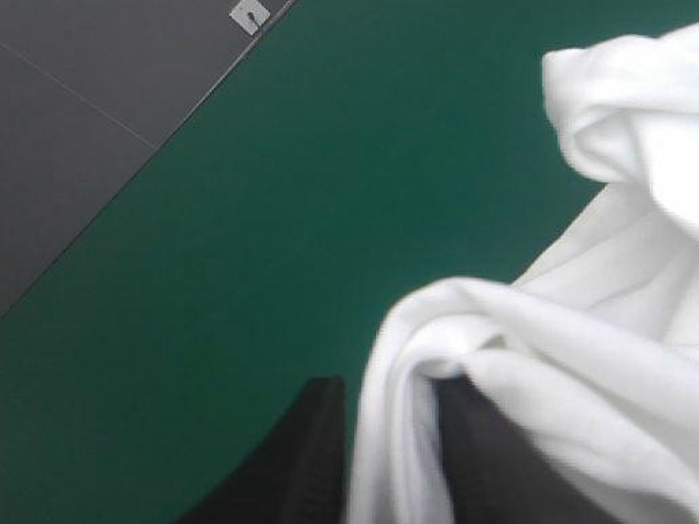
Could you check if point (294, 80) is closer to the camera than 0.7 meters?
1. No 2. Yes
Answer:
2. Yes
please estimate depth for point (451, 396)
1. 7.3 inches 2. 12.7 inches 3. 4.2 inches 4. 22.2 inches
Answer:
3. 4.2 inches
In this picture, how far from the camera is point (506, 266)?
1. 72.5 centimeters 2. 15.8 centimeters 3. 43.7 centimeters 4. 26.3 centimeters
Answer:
4. 26.3 centimeters
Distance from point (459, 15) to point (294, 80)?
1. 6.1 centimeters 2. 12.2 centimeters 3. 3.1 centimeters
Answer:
2. 12.2 centimeters
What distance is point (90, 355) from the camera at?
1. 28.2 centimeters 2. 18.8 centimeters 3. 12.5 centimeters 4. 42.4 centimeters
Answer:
4. 42.4 centimeters
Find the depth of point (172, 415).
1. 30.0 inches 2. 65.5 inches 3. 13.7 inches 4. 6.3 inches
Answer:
3. 13.7 inches
